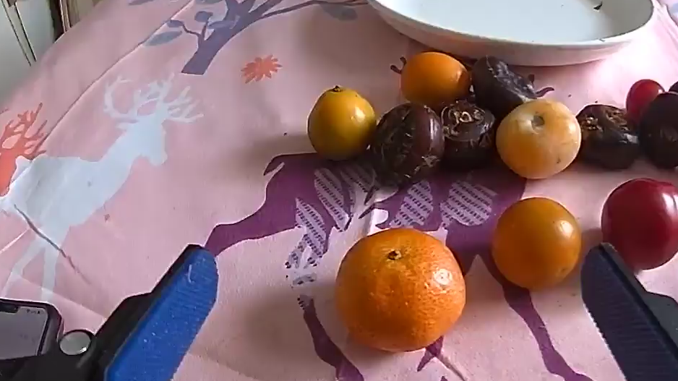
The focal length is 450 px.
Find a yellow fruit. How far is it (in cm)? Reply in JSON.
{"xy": [341, 121], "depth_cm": 22.5}
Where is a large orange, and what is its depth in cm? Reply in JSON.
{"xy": [397, 281], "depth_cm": 14.1}
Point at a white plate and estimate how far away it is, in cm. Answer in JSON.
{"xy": [522, 3], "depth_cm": 38.9}
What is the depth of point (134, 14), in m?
0.432
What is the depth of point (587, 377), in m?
0.137
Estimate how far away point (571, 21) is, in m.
0.357
